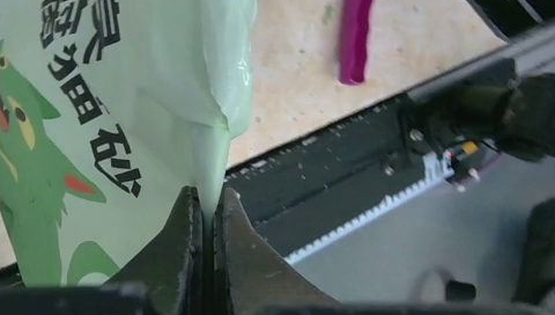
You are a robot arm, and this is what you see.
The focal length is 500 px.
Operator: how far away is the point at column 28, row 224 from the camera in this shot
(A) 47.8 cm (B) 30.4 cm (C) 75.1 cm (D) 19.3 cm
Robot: (D) 19.3 cm
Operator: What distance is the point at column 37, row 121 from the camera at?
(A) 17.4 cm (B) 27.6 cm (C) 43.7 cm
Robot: (A) 17.4 cm
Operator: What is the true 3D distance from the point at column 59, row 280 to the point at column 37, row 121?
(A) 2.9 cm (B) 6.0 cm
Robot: (B) 6.0 cm
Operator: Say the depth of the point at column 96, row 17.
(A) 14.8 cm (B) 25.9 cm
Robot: (A) 14.8 cm
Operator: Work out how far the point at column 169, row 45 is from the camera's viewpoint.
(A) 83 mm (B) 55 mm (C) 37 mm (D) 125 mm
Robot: (D) 125 mm
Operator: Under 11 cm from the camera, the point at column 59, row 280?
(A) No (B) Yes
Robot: (A) No
